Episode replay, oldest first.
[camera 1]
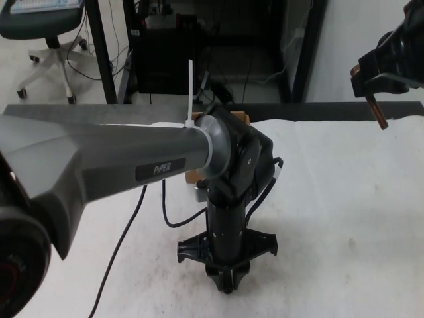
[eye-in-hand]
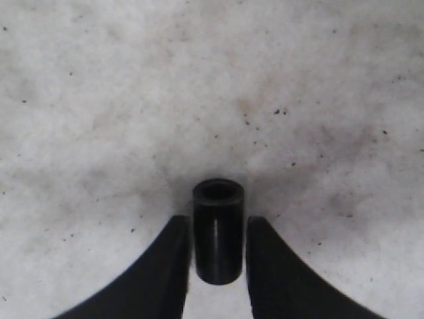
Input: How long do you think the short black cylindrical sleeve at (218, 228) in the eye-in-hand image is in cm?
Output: 3.6 centimeters
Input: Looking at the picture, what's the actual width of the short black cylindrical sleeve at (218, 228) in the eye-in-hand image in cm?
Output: 1.7 centimeters
